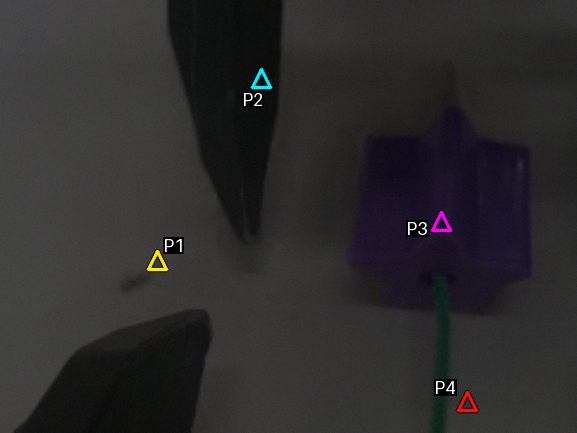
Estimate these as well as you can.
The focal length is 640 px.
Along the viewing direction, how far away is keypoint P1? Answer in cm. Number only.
13.2
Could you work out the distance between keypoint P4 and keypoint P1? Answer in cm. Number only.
6.6
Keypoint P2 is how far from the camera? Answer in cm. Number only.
11.4
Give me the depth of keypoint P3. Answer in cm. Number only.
9.9
